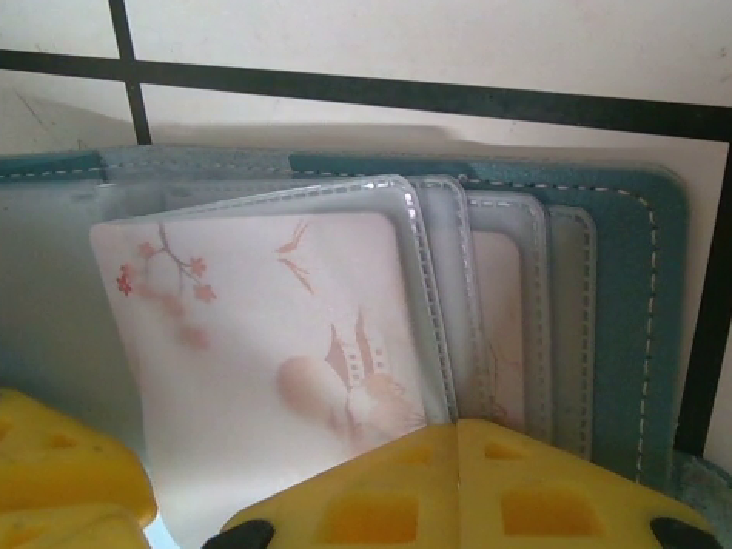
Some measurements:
Prompt: Which side of the card holder at <631, 273> are the gripper jaws on in the image, right or left?
Response: left

Prompt: Judging by the photo, are the gripper fingertips left of the pale card at <262, 319> or right of it?
Response: right

